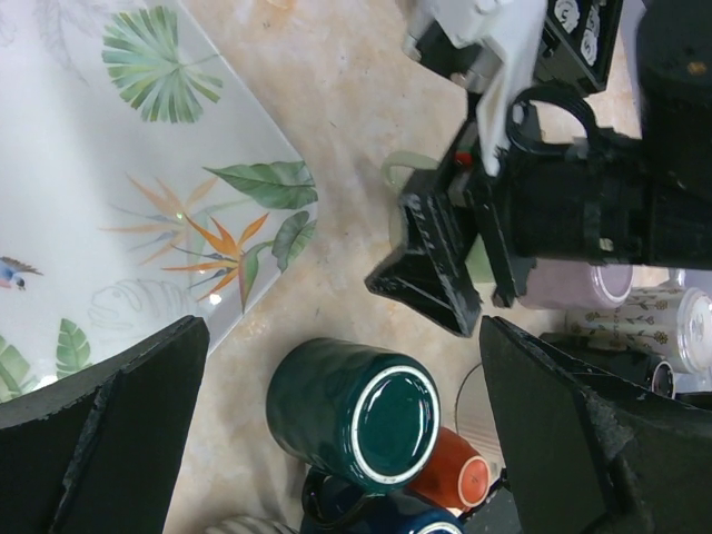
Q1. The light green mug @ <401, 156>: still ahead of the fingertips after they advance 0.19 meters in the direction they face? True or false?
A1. true

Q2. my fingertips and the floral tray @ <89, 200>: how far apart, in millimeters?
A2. 192 millimeters

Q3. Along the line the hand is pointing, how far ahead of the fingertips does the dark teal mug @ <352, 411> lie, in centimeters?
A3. 3.0 centimeters

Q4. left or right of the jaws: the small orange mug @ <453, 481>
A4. right

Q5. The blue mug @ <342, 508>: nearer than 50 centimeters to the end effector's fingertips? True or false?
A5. true

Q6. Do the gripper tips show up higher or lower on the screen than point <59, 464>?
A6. higher

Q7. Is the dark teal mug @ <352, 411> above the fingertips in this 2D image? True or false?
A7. false

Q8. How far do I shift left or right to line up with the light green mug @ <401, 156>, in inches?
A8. 2.0 inches right

